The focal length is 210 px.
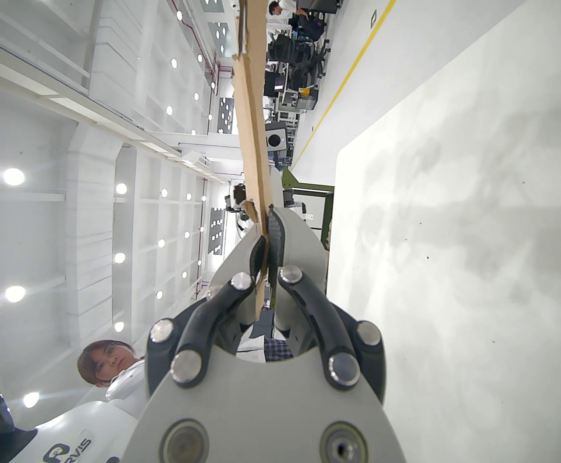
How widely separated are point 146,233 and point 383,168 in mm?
5687

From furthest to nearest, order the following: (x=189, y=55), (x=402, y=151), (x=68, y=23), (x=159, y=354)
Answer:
(x=189, y=55) > (x=68, y=23) > (x=402, y=151) > (x=159, y=354)

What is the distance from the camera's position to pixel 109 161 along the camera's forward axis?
4.076 m

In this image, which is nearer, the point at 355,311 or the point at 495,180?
the point at 495,180

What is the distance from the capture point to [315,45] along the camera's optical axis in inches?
123.99

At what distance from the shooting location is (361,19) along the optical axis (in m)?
1.927

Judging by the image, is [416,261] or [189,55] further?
[189,55]

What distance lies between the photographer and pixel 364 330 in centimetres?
7.0

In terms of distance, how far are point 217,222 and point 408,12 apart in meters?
6.847

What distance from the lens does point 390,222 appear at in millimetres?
378

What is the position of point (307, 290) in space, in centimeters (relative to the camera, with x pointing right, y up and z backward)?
(1.2, -2.6, -8.0)

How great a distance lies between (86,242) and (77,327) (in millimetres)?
1525

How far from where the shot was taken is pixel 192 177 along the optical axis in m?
6.816

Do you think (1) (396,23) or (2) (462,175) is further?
(1) (396,23)

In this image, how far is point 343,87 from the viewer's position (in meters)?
2.384

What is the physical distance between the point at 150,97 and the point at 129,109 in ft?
2.355

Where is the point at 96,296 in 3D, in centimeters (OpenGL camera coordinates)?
(-345.7, -144.8, -382.5)

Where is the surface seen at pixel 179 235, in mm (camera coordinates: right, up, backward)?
(-2926, -414, -6278)

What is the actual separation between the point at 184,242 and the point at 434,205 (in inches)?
275.37

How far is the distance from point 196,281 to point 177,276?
938mm

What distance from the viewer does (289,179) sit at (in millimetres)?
960

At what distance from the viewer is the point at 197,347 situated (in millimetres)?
61

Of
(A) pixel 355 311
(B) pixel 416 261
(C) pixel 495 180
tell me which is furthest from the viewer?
(A) pixel 355 311
